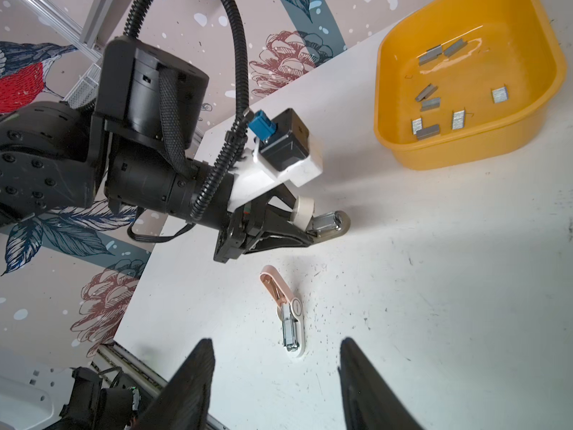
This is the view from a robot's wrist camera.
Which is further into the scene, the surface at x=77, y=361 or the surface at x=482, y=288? the surface at x=77, y=361
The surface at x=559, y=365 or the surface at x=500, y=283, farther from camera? the surface at x=500, y=283
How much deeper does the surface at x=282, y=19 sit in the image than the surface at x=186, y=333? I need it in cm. 10.3 cm
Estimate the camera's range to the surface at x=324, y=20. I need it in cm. 55.0 cm
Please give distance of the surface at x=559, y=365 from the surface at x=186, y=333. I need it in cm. 49.7 cm
